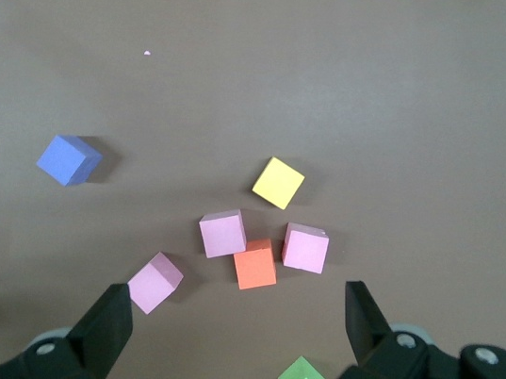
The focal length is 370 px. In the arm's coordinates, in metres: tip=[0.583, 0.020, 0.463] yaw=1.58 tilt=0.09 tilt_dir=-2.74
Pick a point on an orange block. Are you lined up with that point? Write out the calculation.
Orange block: pixel (255, 266)
Where the gripper would land: (263, 184)
Offset right in the image ≈ -0.014 m
Offset up in the image ≈ -0.131 m
Image right, in the arm's axes = (cos(yaw), sin(yaw)) = (cos(1.58), sin(1.58)) = (-0.009, 1.000)
Image up, in the arm's axes = (-sin(yaw), cos(yaw)) = (-1.000, -0.009)
Move = offset right * image right + offset up * image up = -0.014 * (-0.009, 1.000) + (-0.131) * (-1.000, -0.009) = (0.131, -0.013) m
Goal = tip + move = (0.583, 0.020) + (0.131, -0.013) = (0.714, 0.007) m
Distance to move = sqrt(0.131^2 + (-0.013)^2) = 0.132 m
Lined up (within 0.02 m)? 0.132 >= 0.02, so no
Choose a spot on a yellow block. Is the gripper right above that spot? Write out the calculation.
Yellow block: pixel (278, 181)
Where the gripper would land: (263, 184)
Offset right in the image ≈ 0.023 m
Offset up in the image ≈ 0.004 m
Image right, in the arm's axes = (cos(yaw), sin(yaw)) = (cos(1.58), sin(1.58)) = (-0.009, 1.000)
Image up, in the arm's axes = (-sin(yaw), cos(yaw)) = (-1.000, -0.009)
Move = offset right * image right + offset up * image up = 0.023 * (-0.009, 1.000) + 0.004 * (-1.000, -0.009) = (-0.004, 0.023) m
Goal = tip + move = (0.583, 0.020) + (-0.004, 0.023) = (0.579, 0.043) m
Distance to move = sqrt((-0.004)^2 + 0.023^2) = 0.023 m
Lined up (within 0.02 m)? 0.023 >= 0.02, so no
